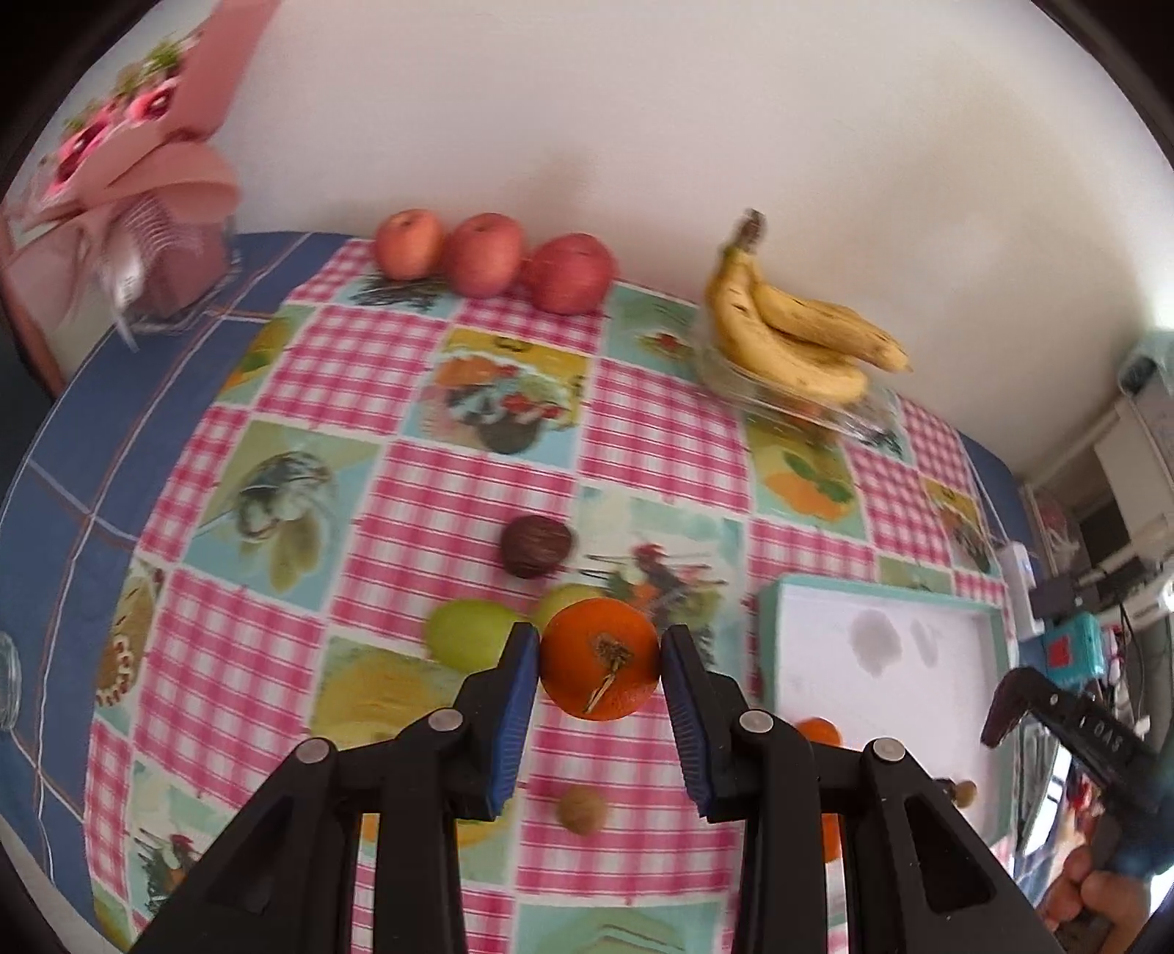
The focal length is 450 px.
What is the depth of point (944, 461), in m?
0.434
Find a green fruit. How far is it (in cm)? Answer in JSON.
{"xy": [467, 634], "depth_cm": 20.1}
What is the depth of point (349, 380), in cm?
28.4
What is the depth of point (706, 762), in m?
0.070
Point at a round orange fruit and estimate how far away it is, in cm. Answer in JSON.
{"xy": [596, 650], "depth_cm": 11.5}
